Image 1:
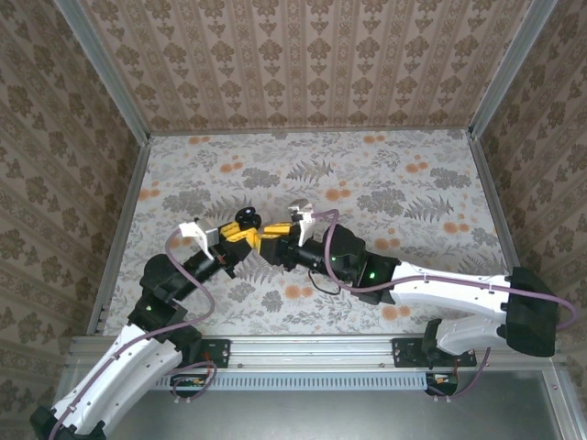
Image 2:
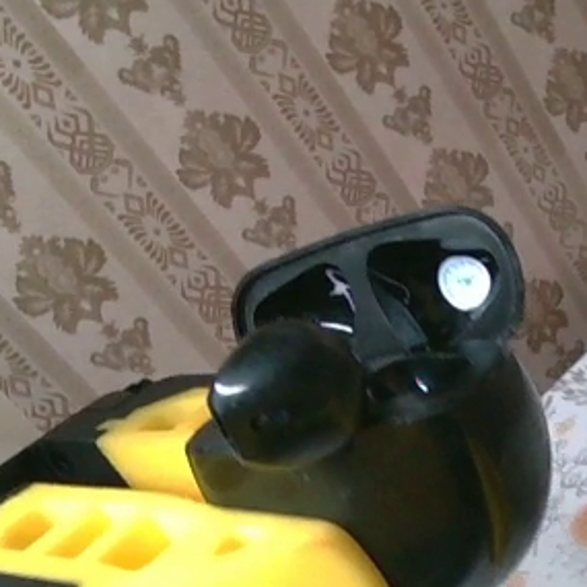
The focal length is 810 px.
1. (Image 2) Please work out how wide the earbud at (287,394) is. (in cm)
1.6cm.
